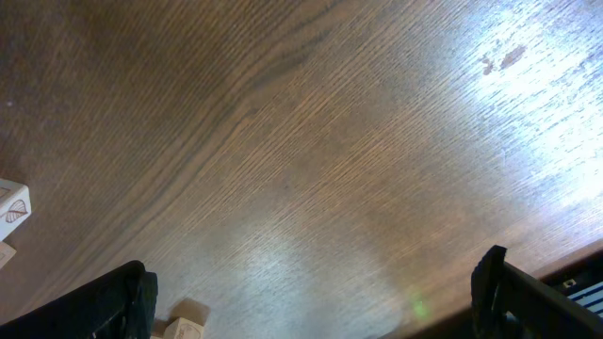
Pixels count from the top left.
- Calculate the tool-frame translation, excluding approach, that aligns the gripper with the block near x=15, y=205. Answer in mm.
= 201 left and 42 down
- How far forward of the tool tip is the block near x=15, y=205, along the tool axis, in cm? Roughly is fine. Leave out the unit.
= 11
